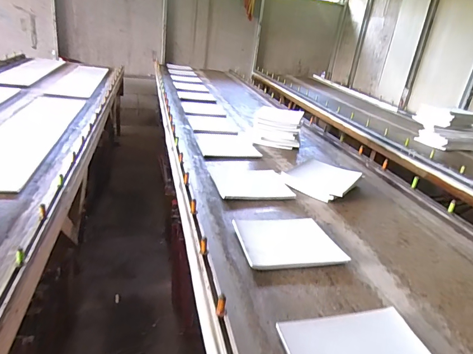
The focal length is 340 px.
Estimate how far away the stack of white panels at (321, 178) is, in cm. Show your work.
Opposite edges: (281, 171), (349, 190)
Physical size ≈ 27.7 cm
Apparent size = sqrt((349 - 281)^2 + (190 - 171)^2) = 71 px
Distance = focal length * physical size / apparent size = 340 * 27.7 / 71 = 132.6 cm
